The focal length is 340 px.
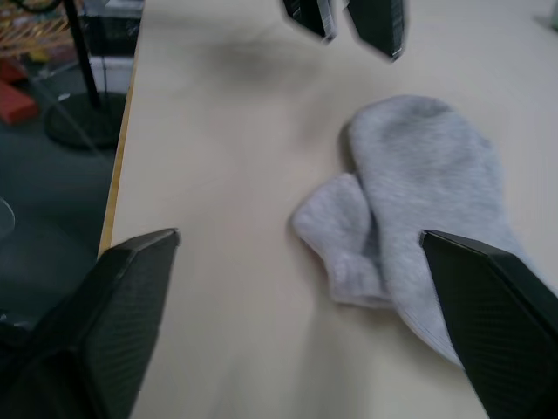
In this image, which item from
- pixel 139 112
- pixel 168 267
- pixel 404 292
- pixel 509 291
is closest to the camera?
pixel 509 291

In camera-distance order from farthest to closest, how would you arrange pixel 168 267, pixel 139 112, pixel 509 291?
pixel 139 112, pixel 168 267, pixel 509 291

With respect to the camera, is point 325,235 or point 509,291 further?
point 325,235

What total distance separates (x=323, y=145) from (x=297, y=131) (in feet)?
0.069

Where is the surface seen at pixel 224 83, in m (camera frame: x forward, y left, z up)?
(0.256, 0.041, 0.092)

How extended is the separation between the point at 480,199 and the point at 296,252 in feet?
0.349

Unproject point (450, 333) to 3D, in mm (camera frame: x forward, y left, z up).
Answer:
(84, -42, -32)

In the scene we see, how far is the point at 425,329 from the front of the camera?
0.129 meters

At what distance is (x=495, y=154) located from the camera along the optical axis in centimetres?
21.3

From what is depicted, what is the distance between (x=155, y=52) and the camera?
0.277 metres

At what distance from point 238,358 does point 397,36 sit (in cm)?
16.7

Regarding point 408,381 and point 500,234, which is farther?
point 500,234

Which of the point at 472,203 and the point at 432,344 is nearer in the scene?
the point at 432,344

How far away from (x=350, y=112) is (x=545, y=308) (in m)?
0.199

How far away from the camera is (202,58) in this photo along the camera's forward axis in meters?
0.279

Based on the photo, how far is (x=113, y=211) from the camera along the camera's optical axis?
0.161m

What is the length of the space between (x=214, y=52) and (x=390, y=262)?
0.232 metres

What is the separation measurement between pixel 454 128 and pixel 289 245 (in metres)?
0.134

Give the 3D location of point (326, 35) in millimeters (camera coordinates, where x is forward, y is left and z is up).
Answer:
(193, -27, 97)

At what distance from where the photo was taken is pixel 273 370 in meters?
0.120

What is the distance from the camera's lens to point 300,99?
24.8 centimetres

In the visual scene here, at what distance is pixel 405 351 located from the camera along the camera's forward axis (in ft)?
0.421

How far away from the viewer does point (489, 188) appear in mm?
186
